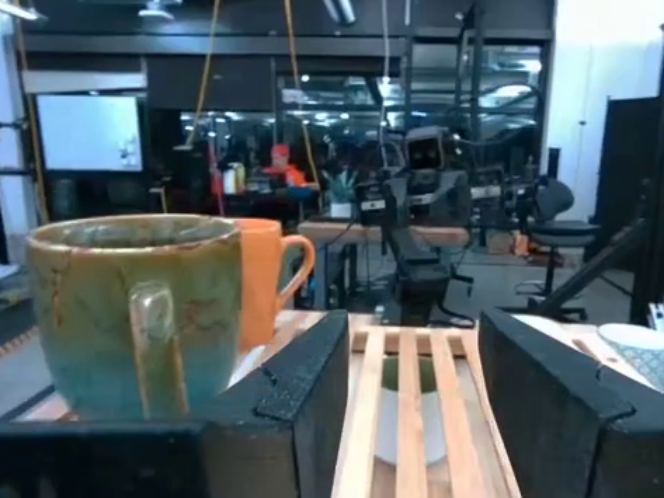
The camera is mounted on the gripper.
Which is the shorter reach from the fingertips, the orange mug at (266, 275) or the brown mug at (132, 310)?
the brown mug
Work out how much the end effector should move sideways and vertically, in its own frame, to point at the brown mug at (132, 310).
10.2 cm left, 2.5 cm down
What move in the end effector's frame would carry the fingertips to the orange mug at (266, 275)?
9.8 cm left, 9.0 cm down, 24.5 cm forward
